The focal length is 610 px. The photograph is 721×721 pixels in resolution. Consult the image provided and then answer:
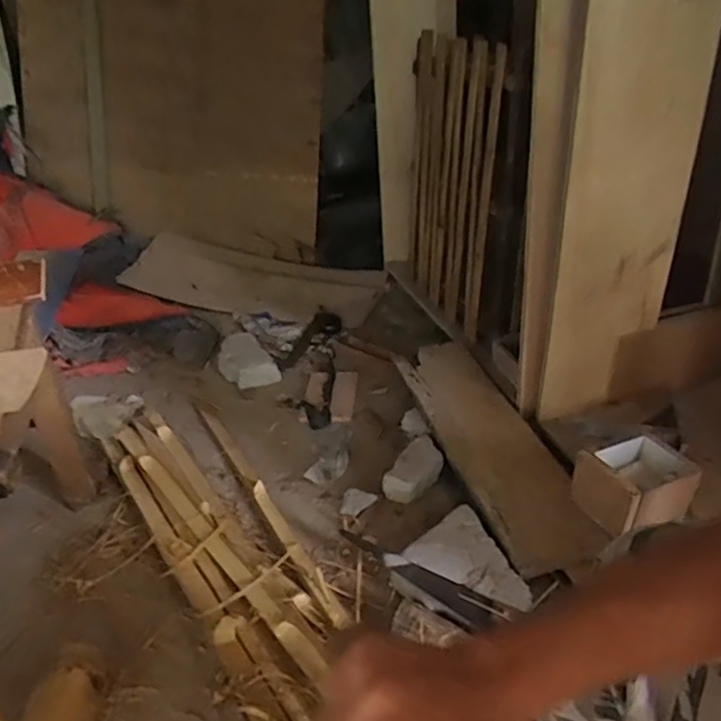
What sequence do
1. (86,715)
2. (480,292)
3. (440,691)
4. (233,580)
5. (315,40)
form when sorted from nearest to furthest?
1. (440,691)
2. (86,715)
3. (233,580)
4. (480,292)
5. (315,40)

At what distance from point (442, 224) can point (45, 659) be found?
3.931ft

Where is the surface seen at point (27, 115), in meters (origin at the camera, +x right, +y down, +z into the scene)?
(-1.139, -0.837, 2.097)

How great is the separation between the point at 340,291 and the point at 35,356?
3.637ft

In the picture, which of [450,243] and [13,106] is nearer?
[450,243]

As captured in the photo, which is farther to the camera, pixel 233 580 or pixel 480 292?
pixel 480 292

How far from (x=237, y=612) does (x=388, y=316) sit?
3.165 ft

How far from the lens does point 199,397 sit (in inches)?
61.43

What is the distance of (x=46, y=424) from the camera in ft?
3.842

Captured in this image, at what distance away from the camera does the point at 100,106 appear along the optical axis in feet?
6.656

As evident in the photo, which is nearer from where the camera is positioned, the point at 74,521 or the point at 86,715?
the point at 86,715

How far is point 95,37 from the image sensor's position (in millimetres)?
1937

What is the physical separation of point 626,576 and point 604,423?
84.6 centimetres

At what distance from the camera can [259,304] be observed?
78.49 inches

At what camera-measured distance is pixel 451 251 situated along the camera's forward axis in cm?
144.0

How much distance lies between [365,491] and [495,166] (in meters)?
0.667

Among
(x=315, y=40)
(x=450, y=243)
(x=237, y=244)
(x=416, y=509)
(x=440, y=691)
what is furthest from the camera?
(x=237, y=244)

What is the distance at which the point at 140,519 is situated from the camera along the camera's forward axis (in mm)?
1197

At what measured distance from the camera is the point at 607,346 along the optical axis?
137.2 centimetres

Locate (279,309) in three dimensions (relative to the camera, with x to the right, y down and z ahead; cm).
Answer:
(-26.2, -16.5, 199.1)

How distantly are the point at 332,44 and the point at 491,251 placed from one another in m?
1.210

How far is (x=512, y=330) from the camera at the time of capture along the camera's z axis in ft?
4.226

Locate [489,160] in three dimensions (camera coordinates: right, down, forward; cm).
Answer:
(24.7, -38.2, 117.3)
